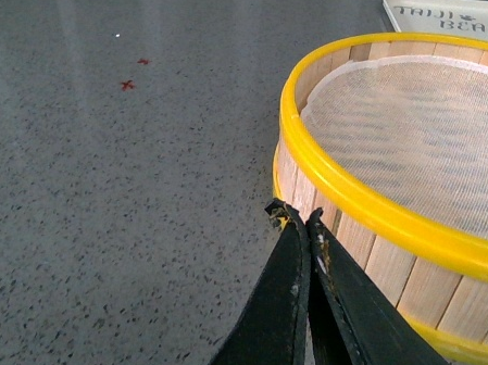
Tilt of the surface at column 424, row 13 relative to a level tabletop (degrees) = 2
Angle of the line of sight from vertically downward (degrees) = 50
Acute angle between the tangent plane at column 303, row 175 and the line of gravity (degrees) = 4
